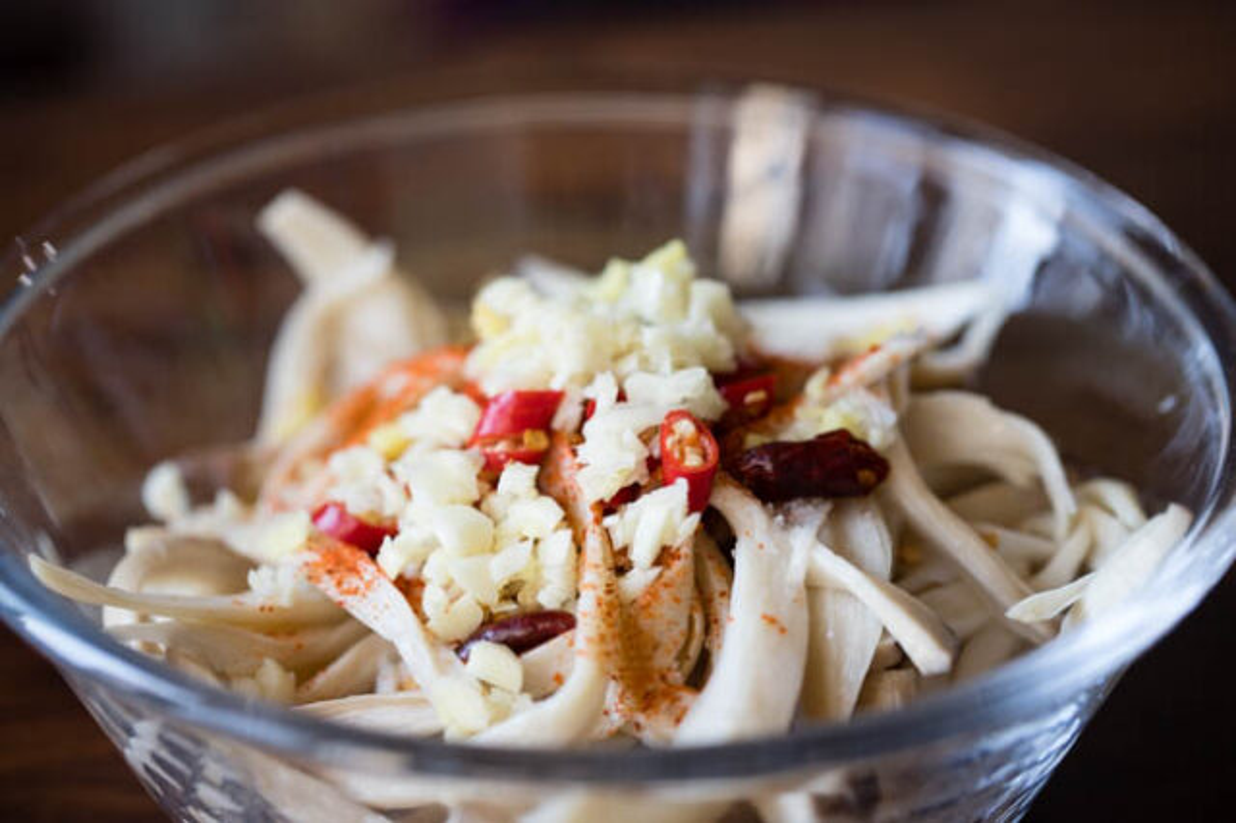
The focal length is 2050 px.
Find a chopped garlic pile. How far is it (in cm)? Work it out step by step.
Position in the image: (605, 327)
Endpoints: (477, 342), (734, 308)
Apparent size = sqrt((734 - 477)**2 + (342 - 308)**2) = 259 px
Real size ~ 3.8 cm
Distance = focal length * real size / apparent size = 2050 * 3.8 / 259 = 30.1 cm
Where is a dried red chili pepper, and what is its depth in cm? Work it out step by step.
Position in the image: (810, 468)
Endpoints: (730, 472), (887, 464)
Apparent size = sqrt((887 - 730)**2 + (472 - 464)**2) = 157 px
Real size ~ 2.2 cm
Distance = focal length * real size / apparent size = 2050 * 2.2 / 157 = 28.7 cm
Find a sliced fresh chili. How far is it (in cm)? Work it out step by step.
Position in the image: (688, 456)
Endpoints: (676, 410), (702, 510)
Apparent size = sqrt((702 - 676)**2 + (510 - 410)**2) = 103 px
Real size ~ 1.4 cm
Distance = focal length * real size / apparent size = 2050 * 1.4 / 103 = 27.9 cm
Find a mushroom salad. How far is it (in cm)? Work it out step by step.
Position in the image: (611, 510)
Endpoints: (31, 559), (1180, 510)
Apparent size = sqrt((1180 - 31)**2 + (559 - 510)**2) = 1150 px
Real size ~ 16.2 cm
Distance = focal length * real size / apparent size = 2050 * 16.2 / 1150 = 28.9 cm
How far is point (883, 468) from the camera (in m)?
0.288
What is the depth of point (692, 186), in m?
0.397
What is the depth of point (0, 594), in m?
0.260
